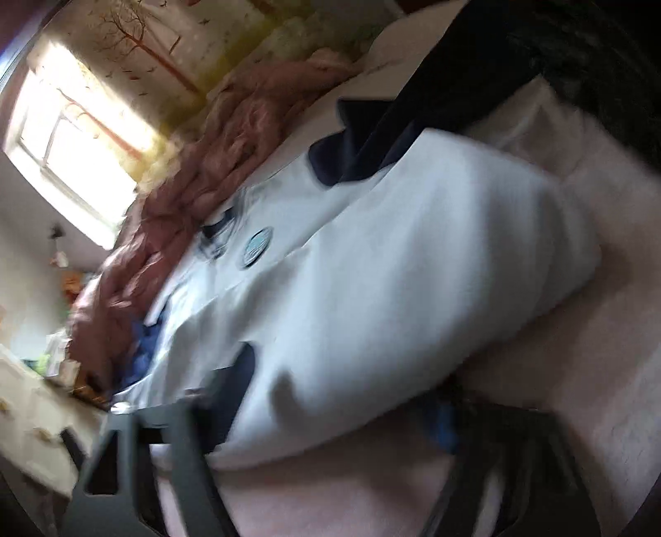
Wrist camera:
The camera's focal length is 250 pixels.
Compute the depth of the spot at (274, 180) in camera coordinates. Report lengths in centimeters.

~41.0 centimeters

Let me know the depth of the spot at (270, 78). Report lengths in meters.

~0.610 meters

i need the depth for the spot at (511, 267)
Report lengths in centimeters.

~6.7 centimeters

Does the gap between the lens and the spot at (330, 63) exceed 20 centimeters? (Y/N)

Y

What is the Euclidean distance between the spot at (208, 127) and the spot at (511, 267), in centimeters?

~82.9 centimeters

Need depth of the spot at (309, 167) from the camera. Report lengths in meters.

~0.318 meters

